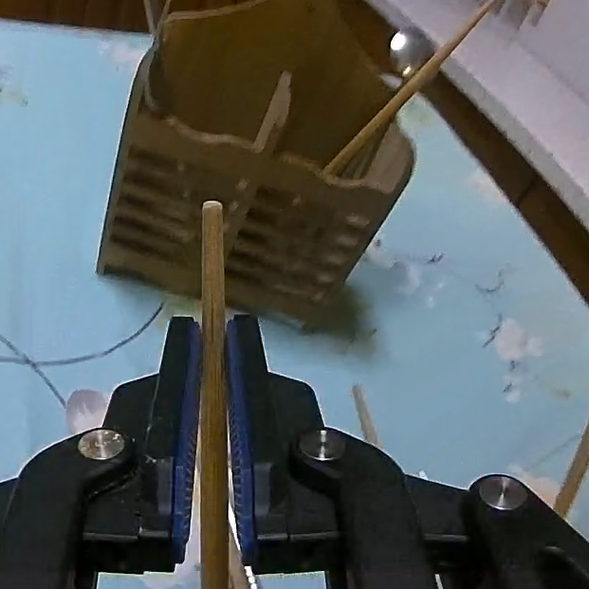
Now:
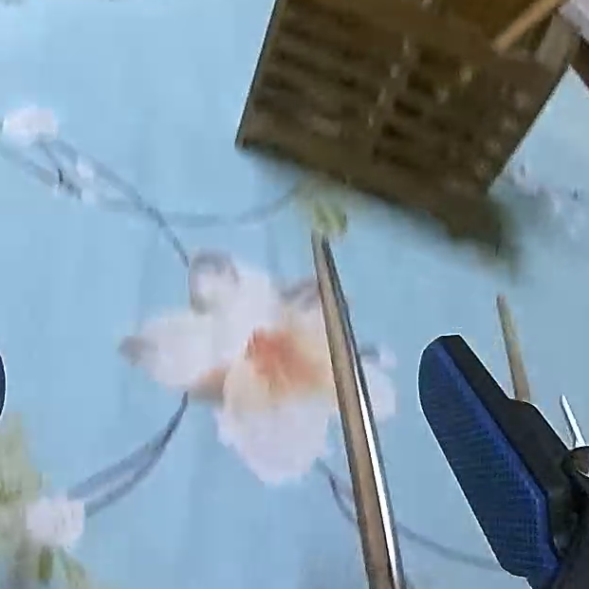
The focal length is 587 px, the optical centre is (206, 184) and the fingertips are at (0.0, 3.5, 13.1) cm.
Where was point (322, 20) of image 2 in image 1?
[162, 169]
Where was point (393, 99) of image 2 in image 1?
[236, 229]
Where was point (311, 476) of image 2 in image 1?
[193, 580]
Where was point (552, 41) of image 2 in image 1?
[387, 158]
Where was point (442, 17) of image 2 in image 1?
[276, 157]
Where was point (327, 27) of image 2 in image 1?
[168, 175]
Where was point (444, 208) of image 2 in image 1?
[295, 311]
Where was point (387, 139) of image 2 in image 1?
[235, 261]
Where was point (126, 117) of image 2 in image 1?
out of view
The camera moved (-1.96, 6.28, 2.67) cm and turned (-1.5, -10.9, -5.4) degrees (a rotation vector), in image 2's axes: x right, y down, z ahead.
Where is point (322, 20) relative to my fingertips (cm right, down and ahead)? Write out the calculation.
In image 1: (162, 169)
Lens distortion: small
Without the rotation = (162, 169) rotated by (1.5, 10.9, 5.4) degrees = (276, 155)
Disparity in y = 155 - 20 = 135 px
Pixels from centre = 155 - 184 = -29 px
Depth = (focal length · move down - pixels from centre · move ahead) / disparity = (587 · 6.28 - (-29) · 2.67) / 135 = (3686.36 - (-77.43)) / 135 = 3763.79 / 135 = 27.9 cm
Right of the camera ≈ 5.7 cm
Down from the camera ≈ -8.1 cm
Offset = (right, down, depth) - fingertips = (5.7, -8.1, 27.9) - (0.0, 3.5, 13.1) = (5.7, -11.6, 14.8) cm
Between the fingers? no
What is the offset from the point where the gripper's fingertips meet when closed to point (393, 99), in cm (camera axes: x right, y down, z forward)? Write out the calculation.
In image 1: (236, 229)
Lens distortion: small
Without the rotation = (236, 229) rotated by (1.5, 10.9, 5.4) degrees = (346, 223)
Disparity in y = 223 - 99 = 124 px
Pixels from centre = 223 - 184 = 39 px
Depth = (focal length · move down - pixels from centre · move ahead) / disparity = (587 · 6.28 - 39 · 2.67) / 124 = (3686.36 - 104.13) / 124 = 3582.23 / 124 = 28.9 cm
Right of the camera ≈ 9.6 cm
Down from the camera ≈ -4.4 cm
Offset = (right, down, depth) - fingertips = (9.6, -4.4, 28.9) - (0.0, 3.5, 13.1) = (9.6, -7.9, 15.8) cm
Between the fingers? no
